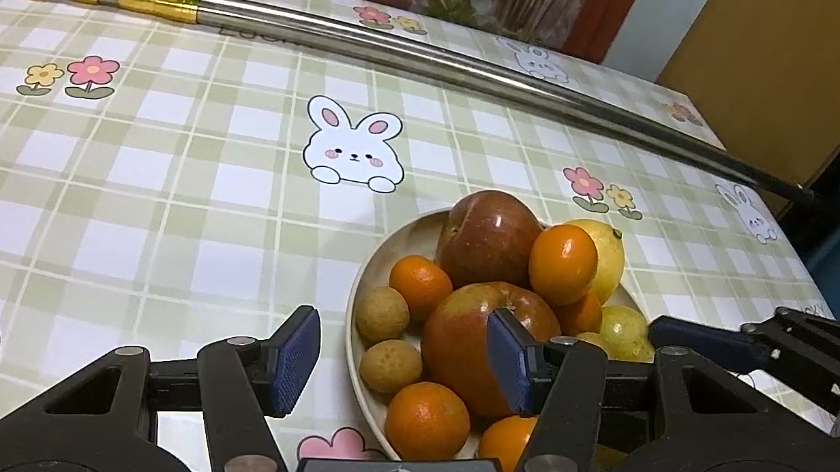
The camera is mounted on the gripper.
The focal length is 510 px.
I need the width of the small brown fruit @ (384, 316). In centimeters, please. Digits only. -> 2.5
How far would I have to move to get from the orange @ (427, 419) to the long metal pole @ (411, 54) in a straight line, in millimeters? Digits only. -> 320
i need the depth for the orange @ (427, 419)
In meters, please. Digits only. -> 0.194
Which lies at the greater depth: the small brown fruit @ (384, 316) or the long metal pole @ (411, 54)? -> long metal pole
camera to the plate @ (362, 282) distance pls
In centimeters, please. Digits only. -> 24.2
